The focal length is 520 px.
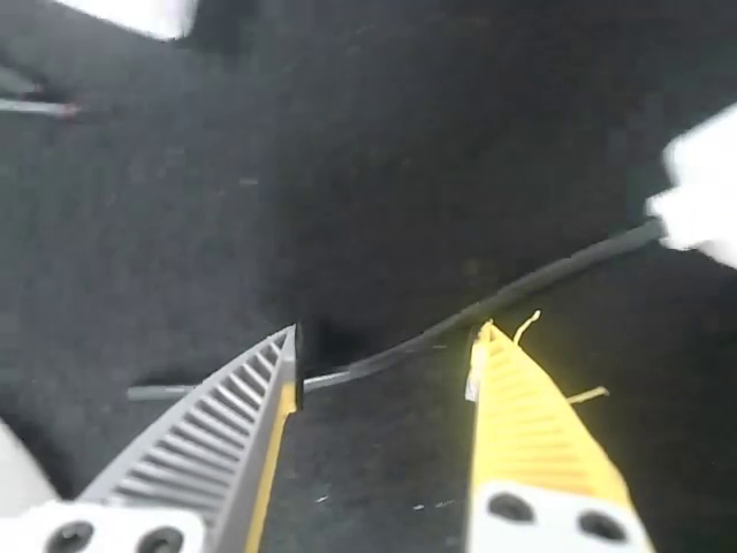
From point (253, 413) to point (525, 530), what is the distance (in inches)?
1.93

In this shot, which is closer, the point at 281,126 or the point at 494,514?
the point at 494,514

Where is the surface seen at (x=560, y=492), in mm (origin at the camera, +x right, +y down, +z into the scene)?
(31, 33, 78)

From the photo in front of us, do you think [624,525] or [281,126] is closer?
[624,525]

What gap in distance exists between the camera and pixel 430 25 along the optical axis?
0.357ft

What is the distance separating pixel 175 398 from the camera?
130 mm

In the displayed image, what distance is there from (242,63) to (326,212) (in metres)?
0.036

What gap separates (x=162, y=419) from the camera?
93 mm

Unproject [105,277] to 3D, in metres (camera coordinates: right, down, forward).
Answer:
(-0.059, 0.002, 0.124)

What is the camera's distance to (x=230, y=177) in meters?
0.117

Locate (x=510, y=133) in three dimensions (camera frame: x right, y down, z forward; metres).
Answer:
(0.034, -0.029, 0.113)

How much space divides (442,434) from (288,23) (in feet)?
0.330

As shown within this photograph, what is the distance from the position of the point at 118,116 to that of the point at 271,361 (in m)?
0.063

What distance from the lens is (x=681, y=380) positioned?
12.4 cm

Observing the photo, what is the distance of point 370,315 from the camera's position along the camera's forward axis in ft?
0.404

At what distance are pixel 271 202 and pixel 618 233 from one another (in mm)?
78

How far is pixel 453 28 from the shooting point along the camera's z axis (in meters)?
0.109

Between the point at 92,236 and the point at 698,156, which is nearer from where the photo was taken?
the point at 698,156

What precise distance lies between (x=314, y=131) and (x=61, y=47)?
57 mm

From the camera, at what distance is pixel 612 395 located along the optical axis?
12.5 cm

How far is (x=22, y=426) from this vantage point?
0.440ft

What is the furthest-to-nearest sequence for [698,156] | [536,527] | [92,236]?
1. [92,236]
2. [698,156]
3. [536,527]

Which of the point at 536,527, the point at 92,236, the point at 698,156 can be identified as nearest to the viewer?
the point at 536,527
